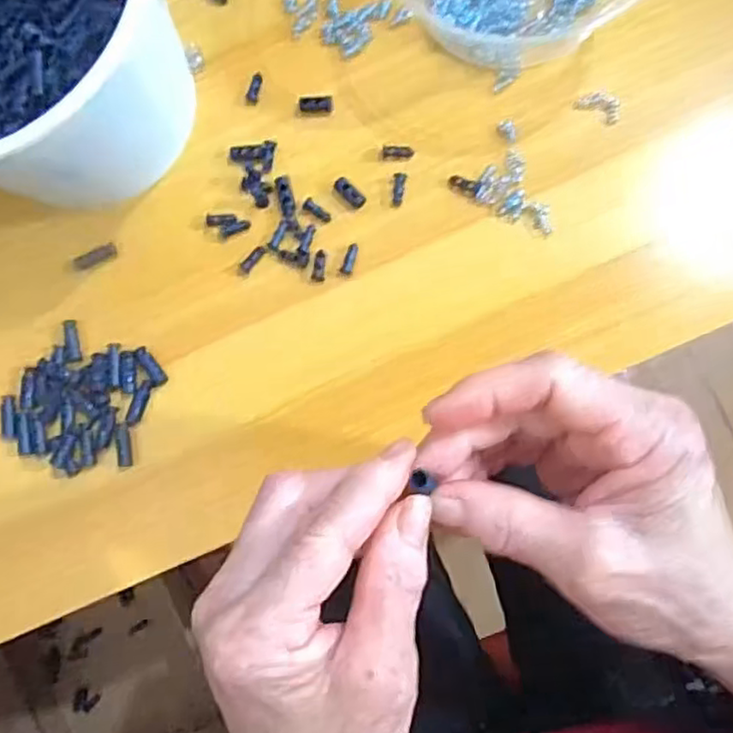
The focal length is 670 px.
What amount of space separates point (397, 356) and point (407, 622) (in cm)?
16.2

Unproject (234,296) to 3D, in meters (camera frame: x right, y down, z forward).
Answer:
(-0.071, -0.037, 0.361)

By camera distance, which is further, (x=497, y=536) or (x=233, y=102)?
(x=233, y=102)

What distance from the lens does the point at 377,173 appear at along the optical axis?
1.182ft

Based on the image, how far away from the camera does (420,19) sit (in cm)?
36.5

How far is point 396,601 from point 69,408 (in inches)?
9.10

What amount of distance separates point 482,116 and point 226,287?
16.5 cm

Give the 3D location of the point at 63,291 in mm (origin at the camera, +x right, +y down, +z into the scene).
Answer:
(-168, -42, 373)

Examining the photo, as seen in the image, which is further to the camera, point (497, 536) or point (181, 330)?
point (181, 330)

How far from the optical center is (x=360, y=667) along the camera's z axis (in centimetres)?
20.0

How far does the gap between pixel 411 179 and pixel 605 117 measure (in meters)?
0.106

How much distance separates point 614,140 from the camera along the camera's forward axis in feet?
1.159

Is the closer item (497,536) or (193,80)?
(497,536)

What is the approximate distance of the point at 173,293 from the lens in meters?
0.365

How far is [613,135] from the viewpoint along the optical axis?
353mm

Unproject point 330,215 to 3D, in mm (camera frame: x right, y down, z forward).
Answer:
(-19, -81, 360)

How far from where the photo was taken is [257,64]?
0.379 m

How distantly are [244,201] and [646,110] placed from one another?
21.9 cm

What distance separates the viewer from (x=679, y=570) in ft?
0.687

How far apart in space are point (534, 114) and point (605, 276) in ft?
0.309

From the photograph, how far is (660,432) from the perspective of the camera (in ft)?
0.683
